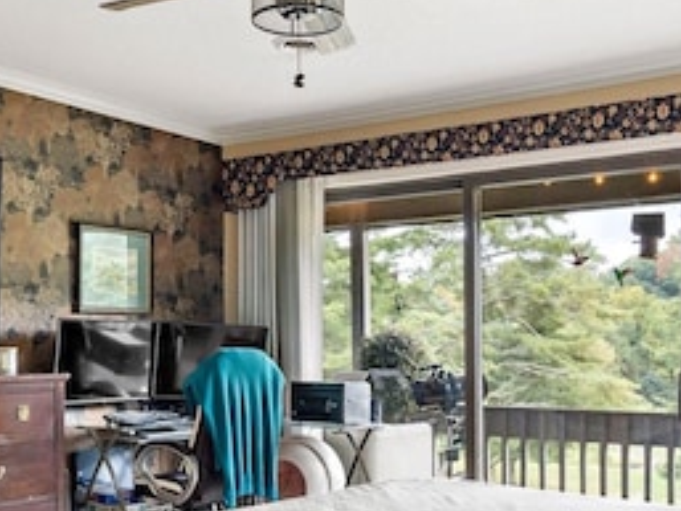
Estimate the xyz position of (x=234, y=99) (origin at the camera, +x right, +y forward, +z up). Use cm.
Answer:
(-58, 521, 83)

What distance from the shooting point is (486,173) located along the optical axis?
5.25 metres

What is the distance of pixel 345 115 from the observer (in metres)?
5.49

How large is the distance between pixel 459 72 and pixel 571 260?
1131 mm

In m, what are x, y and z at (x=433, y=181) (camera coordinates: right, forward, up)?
(0.52, 5.47, 0.40)

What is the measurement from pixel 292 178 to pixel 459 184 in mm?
1008

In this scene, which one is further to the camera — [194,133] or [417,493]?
[194,133]

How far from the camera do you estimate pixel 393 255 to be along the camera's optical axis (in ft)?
18.5

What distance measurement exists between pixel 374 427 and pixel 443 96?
1.78m

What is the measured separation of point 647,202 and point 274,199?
7.10ft

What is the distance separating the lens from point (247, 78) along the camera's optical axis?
15.7ft

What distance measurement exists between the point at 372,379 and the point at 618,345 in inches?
52.2

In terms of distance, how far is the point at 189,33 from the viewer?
4.10 meters

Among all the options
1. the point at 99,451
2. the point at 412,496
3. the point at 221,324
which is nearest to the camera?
the point at 412,496

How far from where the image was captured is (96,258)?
513cm

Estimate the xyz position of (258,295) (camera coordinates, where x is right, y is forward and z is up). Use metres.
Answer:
(-0.51, 5.76, -0.25)

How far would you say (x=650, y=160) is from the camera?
478cm

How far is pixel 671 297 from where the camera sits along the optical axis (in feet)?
15.3

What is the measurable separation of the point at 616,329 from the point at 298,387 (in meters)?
1.65

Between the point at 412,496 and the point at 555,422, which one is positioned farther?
the point at 555,422

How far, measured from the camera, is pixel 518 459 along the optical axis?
507 centimetres

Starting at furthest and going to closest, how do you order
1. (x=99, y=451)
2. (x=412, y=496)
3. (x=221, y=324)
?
(x=221, y=324)
(x=99, y=451)
(x=412, y=496)
